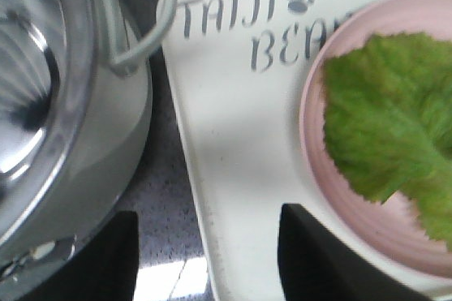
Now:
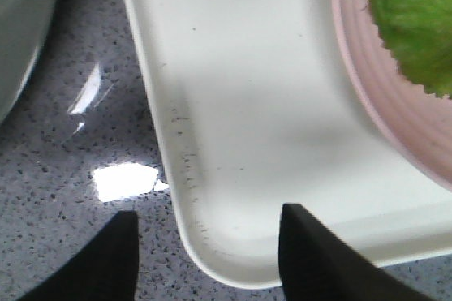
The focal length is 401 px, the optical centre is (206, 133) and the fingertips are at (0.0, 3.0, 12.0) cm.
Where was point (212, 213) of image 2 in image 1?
[234, 279]
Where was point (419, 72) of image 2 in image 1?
[361, 188]
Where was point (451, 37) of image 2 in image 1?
[378, 168]
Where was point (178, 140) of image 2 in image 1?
[212, 228]
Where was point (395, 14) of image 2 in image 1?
[343, 153]
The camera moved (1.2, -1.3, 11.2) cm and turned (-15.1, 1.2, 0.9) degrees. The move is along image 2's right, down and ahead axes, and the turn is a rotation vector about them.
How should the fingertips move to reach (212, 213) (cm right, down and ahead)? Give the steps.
Match in image 1: (234, 279)
Lens distortion: small
With the camera's turn undone = (234, 279) rotated by (15.1, -1.2, -0.9) degrees = (226, 167)
Parallax in y = 167 − 213 = -46 px
Pixels from centre = 167 − 133 = 34 px
Depth = (focal length × move down − pixels from centre × move ahead) / parallax = (401 × (-1.3) − 34 × 11.2) / (-46) = (-521.3 − 380.8) / (-46) = -902.1 / (-46) = 19.6 cm
Right of the camera = (x − centre x) × depth / focal length = (212 − 206) × 19.6 / 401 = 0.3 cm
Down from the camera = (y − centre y) × depth / focal length = (213 − 133) × 19.6 / 401 = 3.9 cm
Offset = (right, down, depth) − fingertips = (0.3, 3.9, 19.6) − (0.0, 3.0, 12.0) = (0.3, 0.9, 7.6) cm
Would closing now pinch that exact spot? no
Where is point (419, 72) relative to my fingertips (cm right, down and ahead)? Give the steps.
Match in image 1: (361, 188)
Lens distortion: small
With the camera's turn undone = (361, 188) rotated by (15.1, -1.2, -0.9) degrees = (351, 79)
Parallax in x = 351 − 419 = -68 px
Pixels from centre = 351 − 206 = 145 px
Depth = (focal length × move right − pixels from centre × move ahead) / parallax = (401 × 1.2 − 145 × 11.2) / (-68) = (481.2 − 1624) / (-68) = -1142.8 / (-68) = 16.8 cm
Right of the camera = (x − centre x) × depth / focal length = (419 − 206) × 16.8 / 401 = 8.9 cm
Down from the camera = (y − centre y) × depth / focal length = (72 − 133) × 16.8 / 401 = -2.6 cm
Offset = (right, down, depth) − fingertips = (8.9, -2.6, 16.8) − (0.0, 3.0, 12.0) = (8.9, -5.6, 4.8) cm
Would closing now pinch that exact spot? no
